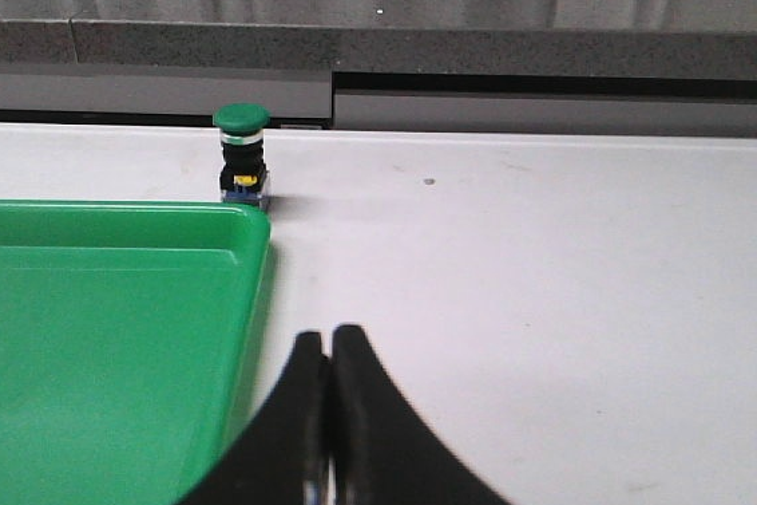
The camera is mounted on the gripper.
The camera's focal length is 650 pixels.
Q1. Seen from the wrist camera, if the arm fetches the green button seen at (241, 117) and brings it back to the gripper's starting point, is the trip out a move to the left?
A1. yes

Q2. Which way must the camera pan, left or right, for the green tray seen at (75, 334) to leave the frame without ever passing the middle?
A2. right

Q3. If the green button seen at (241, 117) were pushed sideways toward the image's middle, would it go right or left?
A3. right

